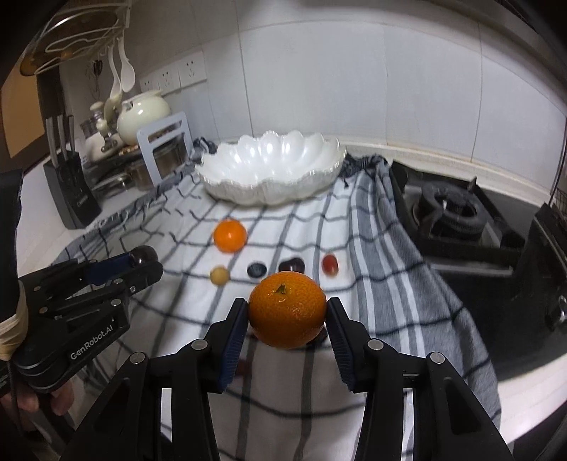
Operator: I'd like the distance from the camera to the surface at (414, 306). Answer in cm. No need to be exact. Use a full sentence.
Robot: The surface at (414, 306) appears at a camera distance of 18 cm.
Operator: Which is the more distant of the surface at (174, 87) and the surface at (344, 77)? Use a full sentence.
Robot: As for the surface at (174, 87) and the surface at (344, 77), the farther away is the surface at (174, 87).
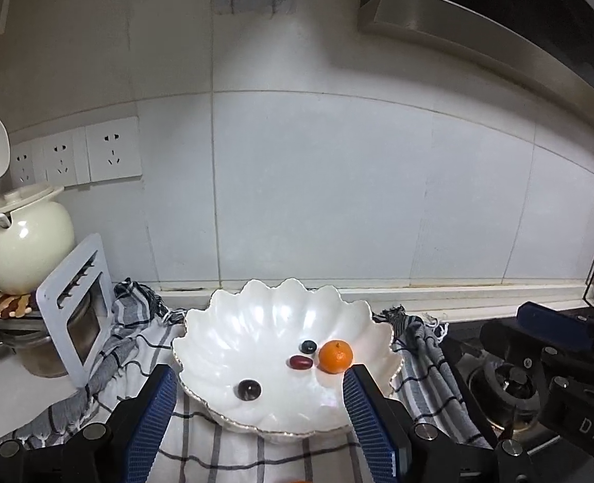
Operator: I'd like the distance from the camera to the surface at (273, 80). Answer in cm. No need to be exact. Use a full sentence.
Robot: The surface at (273, 80) appears at a camera distance of 40 cm.
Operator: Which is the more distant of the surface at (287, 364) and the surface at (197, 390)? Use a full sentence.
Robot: As for the surface at (287, 364) and the surface at (197, 390), the farther away is the surface at (287, 364).
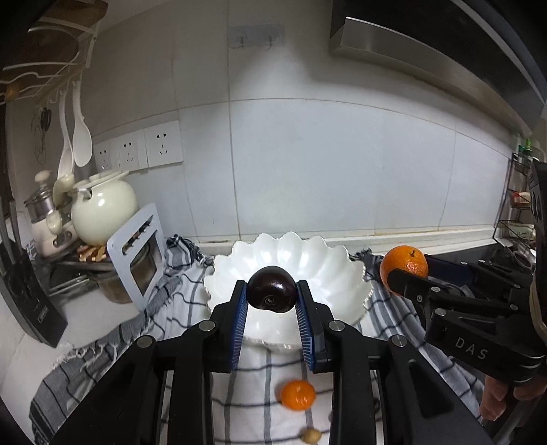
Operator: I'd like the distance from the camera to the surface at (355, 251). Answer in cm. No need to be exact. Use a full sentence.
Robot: The surface at (355, 251) appears at a camera distance of 50 cm.
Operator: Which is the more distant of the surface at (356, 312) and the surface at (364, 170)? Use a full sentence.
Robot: As for the surface at (356, 312) and the surface at (364, 170), the farther away is the surface at (364, 170).
